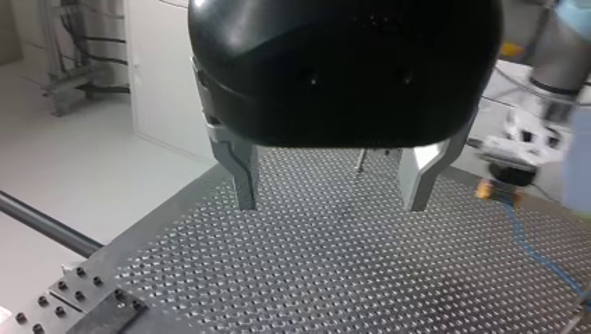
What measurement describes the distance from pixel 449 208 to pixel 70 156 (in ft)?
5.632

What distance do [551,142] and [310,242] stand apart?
1.255 feet

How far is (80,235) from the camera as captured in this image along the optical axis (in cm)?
68.3

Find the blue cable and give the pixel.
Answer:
[534,252]

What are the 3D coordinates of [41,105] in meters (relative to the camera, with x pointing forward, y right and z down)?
(2.237, -1.364, -0.396)

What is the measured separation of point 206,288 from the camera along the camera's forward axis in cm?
60.1

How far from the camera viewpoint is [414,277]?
26.88 inches

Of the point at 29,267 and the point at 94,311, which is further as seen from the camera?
the point at 29,267

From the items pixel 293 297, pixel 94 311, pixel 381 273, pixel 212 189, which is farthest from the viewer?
pixel 212 189

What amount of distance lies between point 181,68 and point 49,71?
89.5 centimetres

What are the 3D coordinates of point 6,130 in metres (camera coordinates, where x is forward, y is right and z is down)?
(2.001, -1.387, -0.237)

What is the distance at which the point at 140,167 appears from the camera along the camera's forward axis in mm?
1923

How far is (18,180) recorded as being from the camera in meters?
1.735

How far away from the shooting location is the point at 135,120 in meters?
2.075

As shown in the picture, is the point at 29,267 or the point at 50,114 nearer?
the point at 29,267

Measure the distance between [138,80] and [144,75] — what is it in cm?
4.6

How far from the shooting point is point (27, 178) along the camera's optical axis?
1753 mm

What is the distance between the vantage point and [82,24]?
220.5cm
